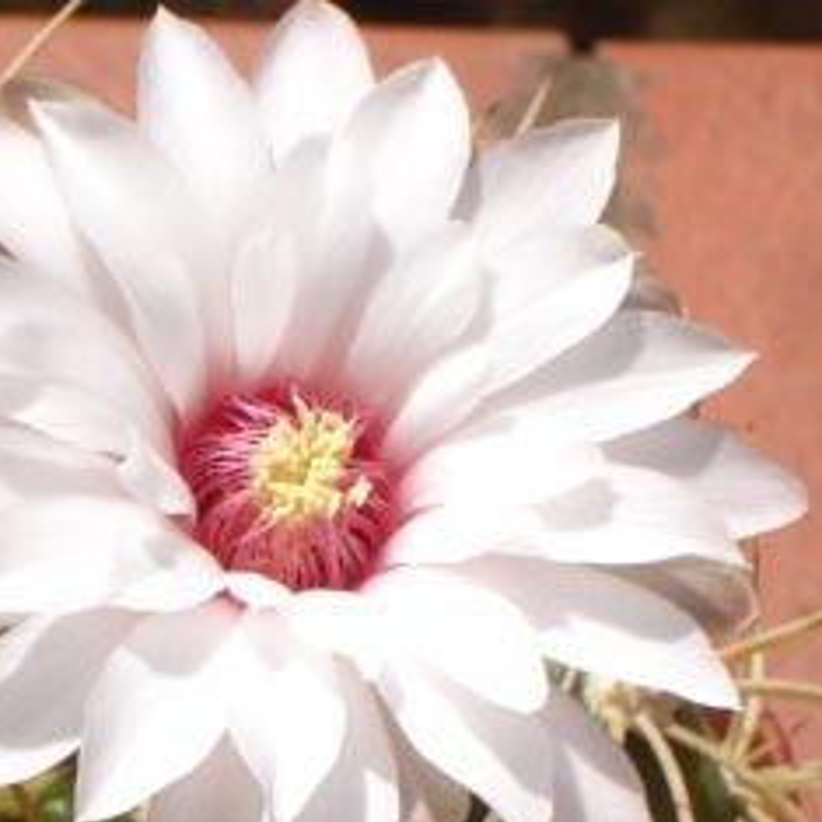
### Let's figure out how wide the pink flower center at x=288, y=487 is. Answer in cm.
1.3cm.

### what is distance of the pink flower center at x=288, y=487 to the camera
Answer in cm.
25.5cm.

### depth from camera for the white petal at x=141, y=239
Answer in cm.
24.9cm.

### So how far is the pink flower center at x=288, y=487 from the white petal at x=141, y=239? Answer in cm.
1.7cm.

